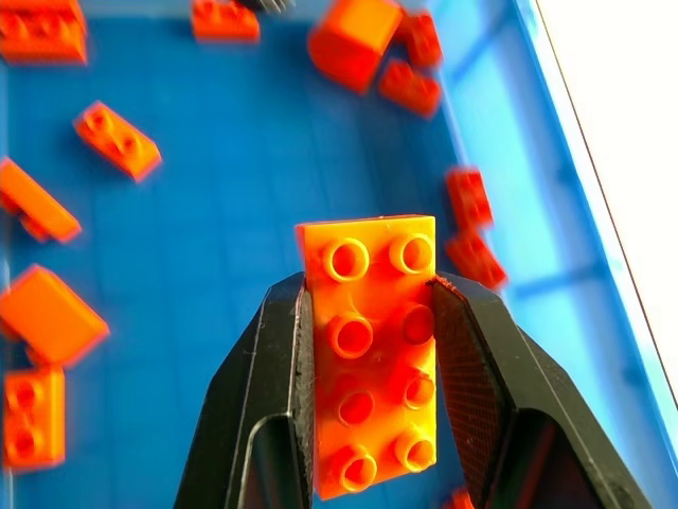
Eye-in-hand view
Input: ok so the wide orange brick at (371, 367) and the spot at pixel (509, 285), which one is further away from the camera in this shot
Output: the spot at pixel (509, 285)
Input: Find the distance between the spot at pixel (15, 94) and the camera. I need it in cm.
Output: about 17.6 cm
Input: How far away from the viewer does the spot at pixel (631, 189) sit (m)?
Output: about 0.242 m
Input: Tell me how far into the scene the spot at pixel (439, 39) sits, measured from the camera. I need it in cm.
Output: about 23.1 cm
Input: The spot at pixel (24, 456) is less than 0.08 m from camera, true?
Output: no
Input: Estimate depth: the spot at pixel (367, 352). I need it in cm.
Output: about 9.3 cm
